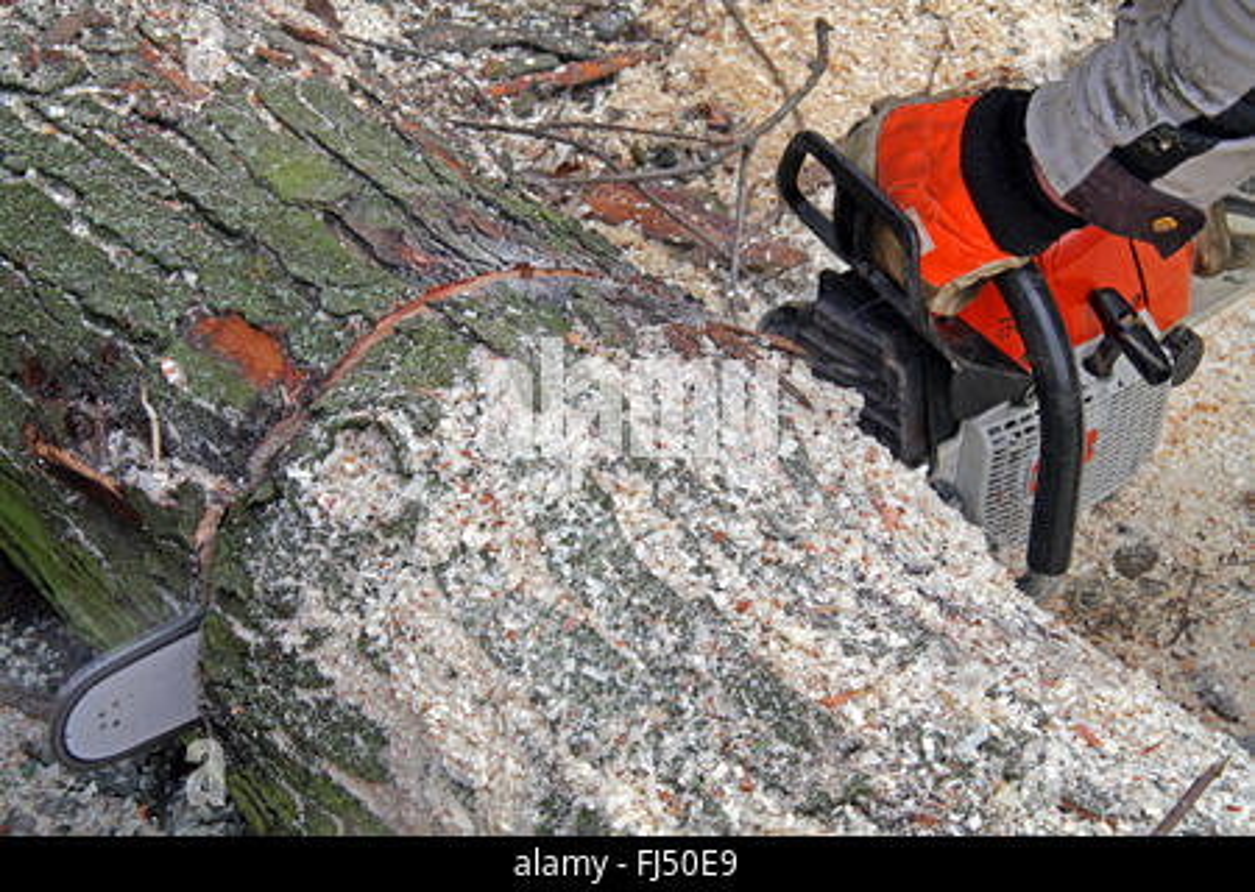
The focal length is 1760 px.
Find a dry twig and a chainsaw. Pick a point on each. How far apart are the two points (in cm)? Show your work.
Dry twig: at (734, 143), depth ≈ 155.7 cm
Chainsaw: at (999, 360), depth ≈ 119.4 cm
Offset across the image ≈ 26.3 cm
Depth offset = 155.7 - 119.4 = 36.3 cm
Straight-line distance = √(offset across the image² + depth offset²) = √(26.3² + 36.3²) = 44.8 cm
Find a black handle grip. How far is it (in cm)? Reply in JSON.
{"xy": [1050, 416], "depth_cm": 113.8}
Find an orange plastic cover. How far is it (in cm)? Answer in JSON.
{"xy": [1086, 277], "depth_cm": 117.3}
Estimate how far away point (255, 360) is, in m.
1.012
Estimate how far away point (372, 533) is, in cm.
96.1
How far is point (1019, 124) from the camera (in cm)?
109.2
